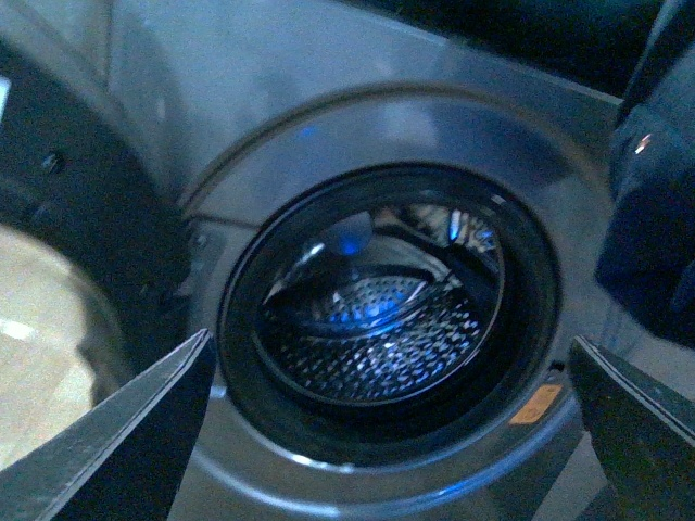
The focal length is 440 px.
I want to know how far the surface at (516, 148) is from the camera.
A) 36.4 centimeters B) 55.1 centimeters C) 24.1 centimeters
A)
Compute the depth of the surface at (535, 124) in camera coordinates.
A) 17.3 centimeters B) 35.3 centimeters
B)
Please report the distance between the lens and the surface at (320, 441).
A) 112.8 centimeters B) 52.2 centimeters C) 243.9 centimeters
B)
Where along the depth axis is the surface at (131, 397), counting from the camera?
A) 4.1 centimeters B) 7.4 centimeters C) 1.2 centimeters D) 2.2 centimeters
B)
So is the surface at (74, 266) further from the camera than 10 centimeters, would you say?
A) Yes B) No
A)
closest to cam between the surface at (411, 423) and the surface at (413, 174)?
A) the surface at (411, 423) B) the surface at (413, 174)
B)
